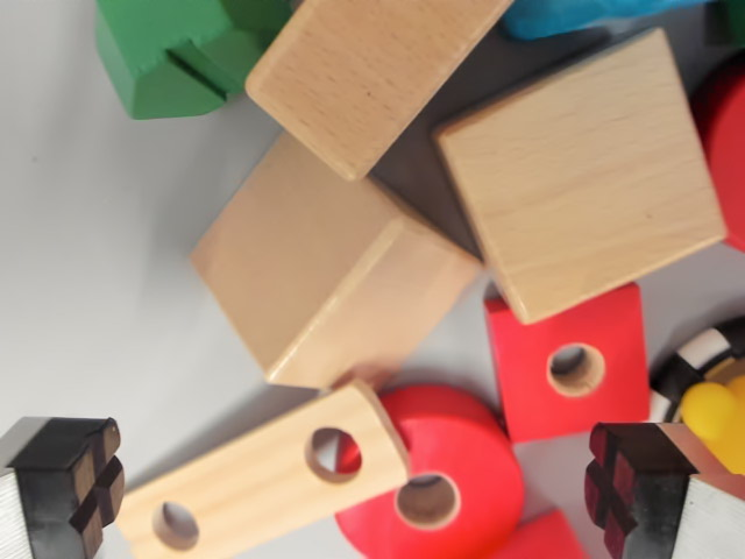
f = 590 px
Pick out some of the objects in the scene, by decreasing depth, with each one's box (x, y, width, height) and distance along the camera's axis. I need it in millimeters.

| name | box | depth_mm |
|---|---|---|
| red square block | [487, 284, 163, 159] | 149 |
| red cylinder | [336, 385, 188, 174] | 145 |
| black and white ring | [650, 317, 95, 106] | 143 |
| wooden block | [118, 381, 291, 178] | 142 |
| yellow rubber duck | [681, 376, 64, 98] | 136 |
| wooden block | [193, 135, 288, 253] | 117 |
| wooden block | [438, 30, 286, 293] | 117 |
| green block | [97, 0, 194, 119] | 97 |
| wooden block | [247, 0, 264, 179] | 88 |

